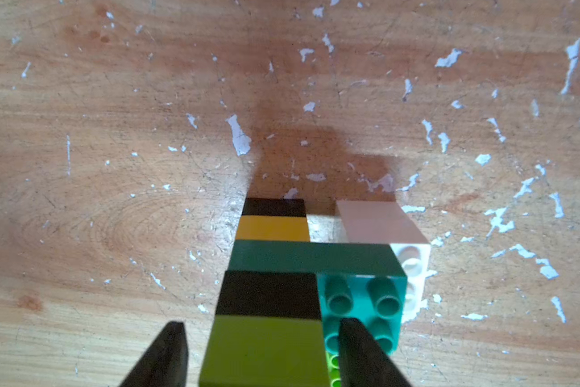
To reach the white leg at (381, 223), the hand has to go right.
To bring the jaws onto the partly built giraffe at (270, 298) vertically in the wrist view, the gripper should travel 11mm up.
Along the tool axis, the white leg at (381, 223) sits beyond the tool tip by 51mm.
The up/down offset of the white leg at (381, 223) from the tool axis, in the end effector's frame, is 3mm up.
